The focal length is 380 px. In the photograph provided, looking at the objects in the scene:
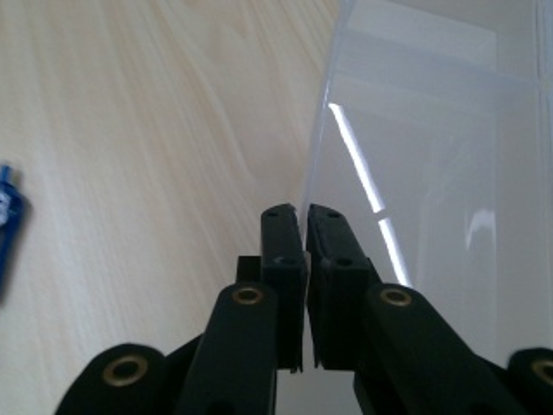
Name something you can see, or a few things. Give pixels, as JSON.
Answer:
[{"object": "wall", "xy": [415, 173]}]

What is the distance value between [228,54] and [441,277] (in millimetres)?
162

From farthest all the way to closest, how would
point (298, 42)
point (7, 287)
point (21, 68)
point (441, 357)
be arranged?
1. point (298, 42)
2. point (21, 68)
3. point (7, 287)
4. point (441, 357)

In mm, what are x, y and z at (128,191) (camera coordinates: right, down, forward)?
(-68, -8, 170)

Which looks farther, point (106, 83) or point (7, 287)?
point (106, 83)

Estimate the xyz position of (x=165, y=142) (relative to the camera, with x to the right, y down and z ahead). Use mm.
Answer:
(-55, -32, 182)

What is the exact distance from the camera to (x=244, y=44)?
21.3 centimetres

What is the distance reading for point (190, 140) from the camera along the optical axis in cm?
18.5

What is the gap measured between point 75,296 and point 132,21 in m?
0.151

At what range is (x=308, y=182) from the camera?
188 millimetres

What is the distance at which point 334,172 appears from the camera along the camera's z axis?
193mm

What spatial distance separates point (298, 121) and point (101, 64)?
0.351ft

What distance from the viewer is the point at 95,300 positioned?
0.151 meters

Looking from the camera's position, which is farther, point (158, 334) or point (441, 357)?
point (158, 334)

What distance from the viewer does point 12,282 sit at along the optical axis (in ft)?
0.484

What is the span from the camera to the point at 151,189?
0.565 feet

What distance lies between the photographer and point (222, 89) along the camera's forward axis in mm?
199

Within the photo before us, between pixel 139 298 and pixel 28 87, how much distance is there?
119 mm
